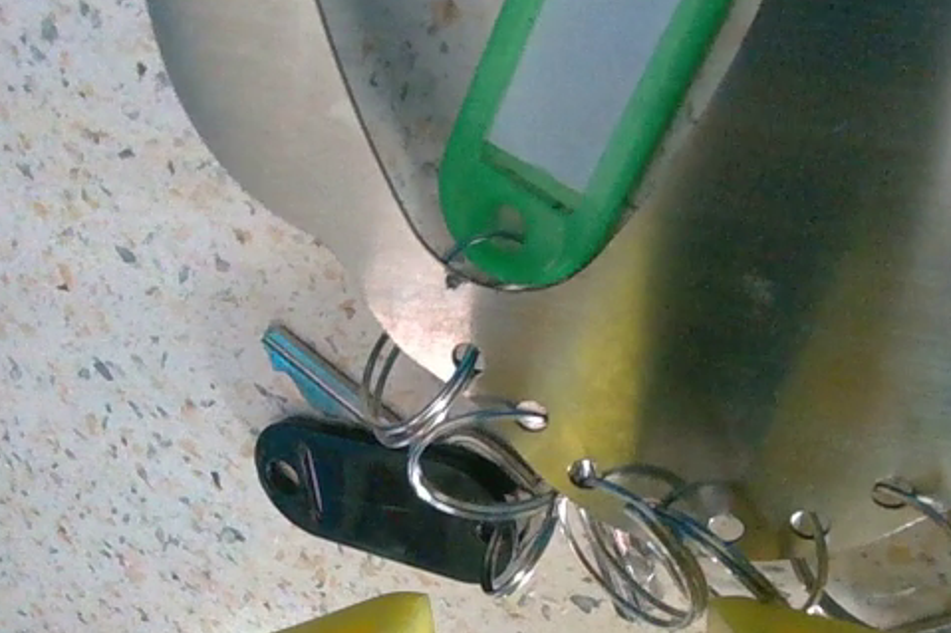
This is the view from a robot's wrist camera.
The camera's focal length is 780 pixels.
Q1. Between the green tag seen at (x=588, y=68) and the key seen at (x=310, y=372), which has the larger pixel column number, counting from the image's left edge: the green tag seen at (x=588, y=68) or the key seen at (x=310, y=372)? Return JSON.
A1. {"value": "the green tag"}

Q2. After mirroring the image left-to-right, would the key seen at (x=310, y=372) sit to the right or left of the green tag seen at (x=588, y=68)? Return JSON.
A2. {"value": "right"}

Q3. If the gripper ignored the item closer to the image's bottom edge, which of the green tag seen at (x=588, y=68) or the black tag seen at (x=380, y=495) would it pick? Return JSON.
A3. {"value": "the green tag"}

